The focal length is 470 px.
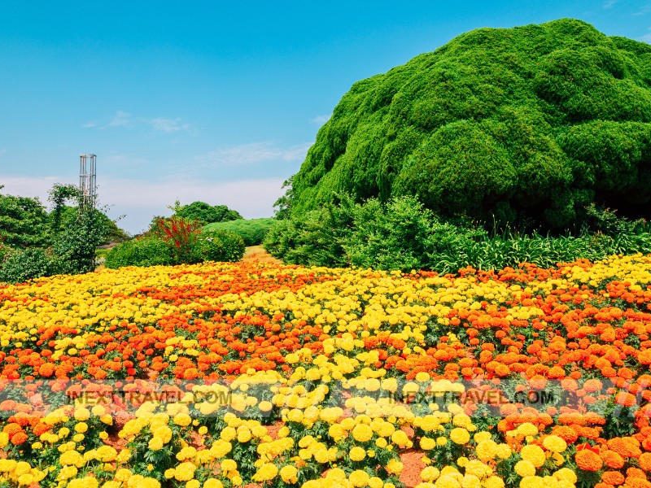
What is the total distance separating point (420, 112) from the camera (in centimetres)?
1104

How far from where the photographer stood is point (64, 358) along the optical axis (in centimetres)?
468

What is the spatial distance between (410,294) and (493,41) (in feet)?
30.3

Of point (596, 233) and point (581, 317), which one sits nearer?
point (581, 317)

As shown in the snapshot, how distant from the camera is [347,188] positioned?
1311 cm

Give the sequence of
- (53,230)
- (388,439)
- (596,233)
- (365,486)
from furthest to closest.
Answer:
(53,230) → (596,233) → (388,439) → (365,486)

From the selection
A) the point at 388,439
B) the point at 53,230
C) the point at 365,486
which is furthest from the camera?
the point at 53,230

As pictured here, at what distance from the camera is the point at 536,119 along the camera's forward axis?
10.8 meters

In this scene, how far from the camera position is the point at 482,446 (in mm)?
2847

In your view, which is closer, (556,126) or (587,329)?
(587,329)

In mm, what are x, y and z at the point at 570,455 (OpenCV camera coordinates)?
(1555, 1346, 3057)

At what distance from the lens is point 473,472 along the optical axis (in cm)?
271

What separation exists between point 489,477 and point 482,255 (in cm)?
638

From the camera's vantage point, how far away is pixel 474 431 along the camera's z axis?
3.29 m

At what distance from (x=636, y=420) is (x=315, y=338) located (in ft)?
9.70

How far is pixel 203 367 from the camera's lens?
4.04 m

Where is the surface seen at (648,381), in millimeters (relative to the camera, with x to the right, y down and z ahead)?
(2245, 956, 3376)

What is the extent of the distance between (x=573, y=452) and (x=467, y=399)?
750 mm

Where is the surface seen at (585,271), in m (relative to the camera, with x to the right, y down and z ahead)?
(3.91, 0.41, 7.26)

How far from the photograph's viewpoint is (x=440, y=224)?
31.6ft

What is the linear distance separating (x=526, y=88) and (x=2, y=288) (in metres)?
12.3

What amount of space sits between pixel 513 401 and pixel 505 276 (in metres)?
3.96

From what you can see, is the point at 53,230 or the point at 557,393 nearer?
the point at 557,393
